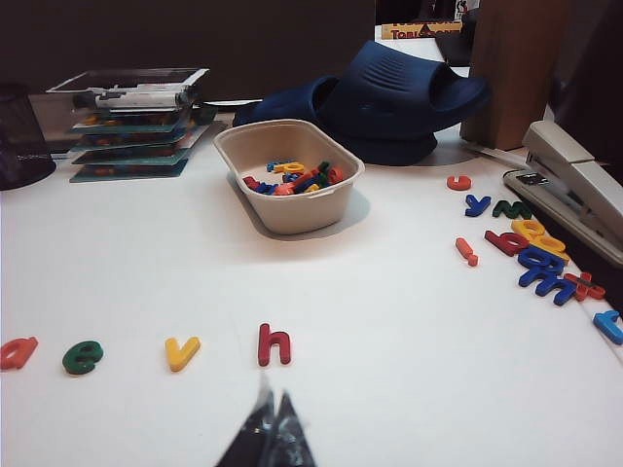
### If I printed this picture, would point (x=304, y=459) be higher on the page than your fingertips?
no

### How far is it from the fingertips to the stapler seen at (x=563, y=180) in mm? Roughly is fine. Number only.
371

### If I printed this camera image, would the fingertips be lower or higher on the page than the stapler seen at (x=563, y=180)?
lower

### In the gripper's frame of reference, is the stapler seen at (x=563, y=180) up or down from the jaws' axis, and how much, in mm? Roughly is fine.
80 down

